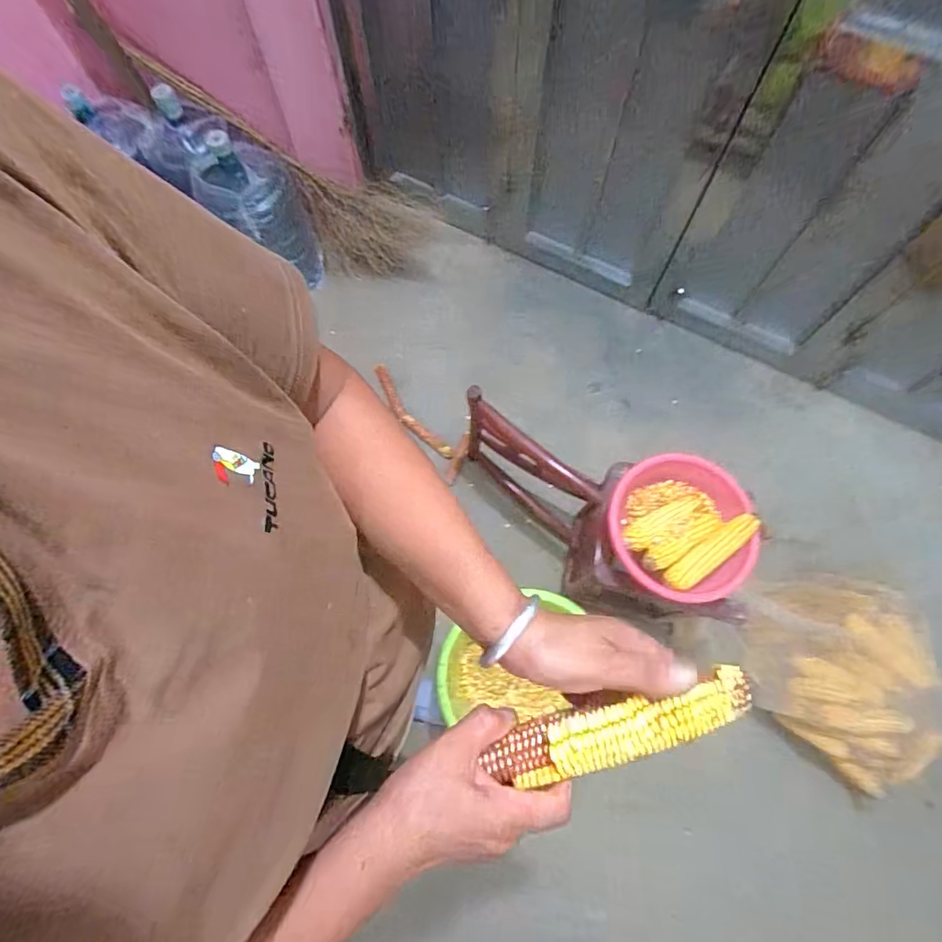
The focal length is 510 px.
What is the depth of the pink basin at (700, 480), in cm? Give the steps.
Endpoints: (607, 531), (760, 532)
Physical span: about 29.8 cm
Span in the image = sqrt((760 - 607)^2 + (532 - 531)^2) = 153 px
Depth = focal length * physical span / span in the image = 510 * 29.8 / 153 = 99.3 cm
